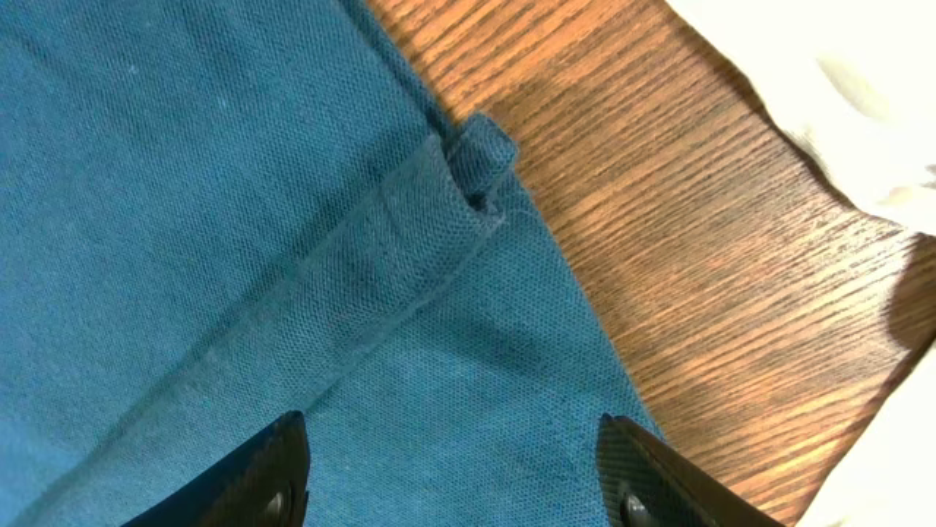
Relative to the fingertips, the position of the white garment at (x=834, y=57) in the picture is higher.
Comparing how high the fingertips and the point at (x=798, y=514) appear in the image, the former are higher.
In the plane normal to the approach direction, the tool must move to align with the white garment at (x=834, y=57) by 7.4 cm right and 6.9 cm up.
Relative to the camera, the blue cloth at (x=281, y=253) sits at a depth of 12.9 cm.
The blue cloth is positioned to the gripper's left.
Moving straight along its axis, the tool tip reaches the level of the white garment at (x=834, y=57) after 3.1 cm.
